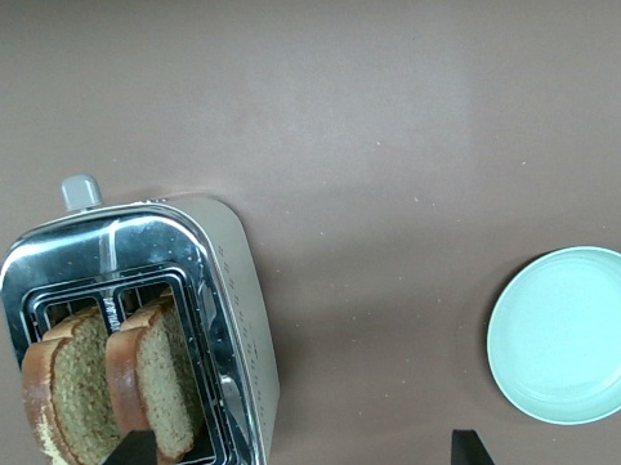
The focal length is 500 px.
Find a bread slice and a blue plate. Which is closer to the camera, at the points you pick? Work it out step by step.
Bread slice: at (151, 381), depth ≈ 32.4 cm
Blue plate: at (579, 320), depth ≈ 55.0 cm
Comparison: 32.4 < 55.0
Answer: bread slice
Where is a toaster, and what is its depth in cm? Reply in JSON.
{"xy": [115, 258], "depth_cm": 33.6}
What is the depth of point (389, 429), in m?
0.56
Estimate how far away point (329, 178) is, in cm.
52.1
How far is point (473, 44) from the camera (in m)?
0.51
